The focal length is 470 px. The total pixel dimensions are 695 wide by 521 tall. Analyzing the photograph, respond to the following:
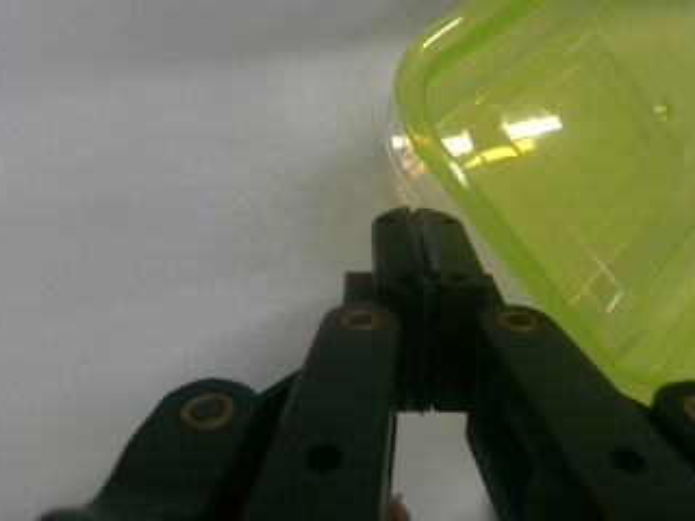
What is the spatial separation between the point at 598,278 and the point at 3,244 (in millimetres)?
177

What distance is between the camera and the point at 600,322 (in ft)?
0.52

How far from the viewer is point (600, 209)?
0.529ft

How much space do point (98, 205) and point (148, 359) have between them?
0.140 ft

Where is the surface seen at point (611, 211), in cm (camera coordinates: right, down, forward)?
(9.5, -1.8, 16.2)

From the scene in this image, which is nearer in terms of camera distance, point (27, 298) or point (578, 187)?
point (27, 298)

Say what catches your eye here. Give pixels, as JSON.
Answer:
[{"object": "green container", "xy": [613, 163]}]

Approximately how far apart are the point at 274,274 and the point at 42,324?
5.8cm

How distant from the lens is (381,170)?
149 millimetres

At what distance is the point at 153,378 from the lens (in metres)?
0.12

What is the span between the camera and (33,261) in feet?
0.40

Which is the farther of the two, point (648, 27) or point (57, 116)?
point (648, 27)

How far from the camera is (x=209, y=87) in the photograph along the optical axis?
0.14 meters

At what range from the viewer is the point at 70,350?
0.395 ft

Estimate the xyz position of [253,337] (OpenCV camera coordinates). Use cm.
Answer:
(-2.6, 2.1, 13.2)

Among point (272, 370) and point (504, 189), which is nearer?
point (272, 370)

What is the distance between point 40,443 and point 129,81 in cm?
9.7

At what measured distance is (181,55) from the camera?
0.14 m
